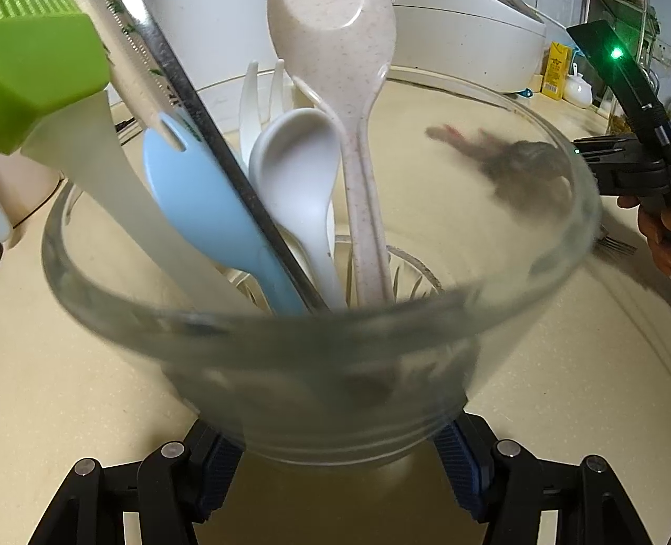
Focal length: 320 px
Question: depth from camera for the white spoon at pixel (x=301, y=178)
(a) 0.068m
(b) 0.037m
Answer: (a) 0.068m

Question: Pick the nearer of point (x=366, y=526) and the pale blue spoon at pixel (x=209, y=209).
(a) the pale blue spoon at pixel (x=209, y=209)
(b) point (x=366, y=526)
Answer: (a) the pale blue spoon at pixel (x=209, y=209)

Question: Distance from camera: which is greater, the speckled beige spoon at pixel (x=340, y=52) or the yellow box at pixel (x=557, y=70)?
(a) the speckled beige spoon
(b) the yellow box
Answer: (b) the yellow box

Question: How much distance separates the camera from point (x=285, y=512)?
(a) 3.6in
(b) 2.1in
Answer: (a) 3.6in

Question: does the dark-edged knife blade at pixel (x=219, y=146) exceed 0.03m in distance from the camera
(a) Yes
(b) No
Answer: (a) Yes

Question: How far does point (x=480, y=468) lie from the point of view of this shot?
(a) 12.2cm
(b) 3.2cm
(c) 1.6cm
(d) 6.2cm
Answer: (d) 6.2cm

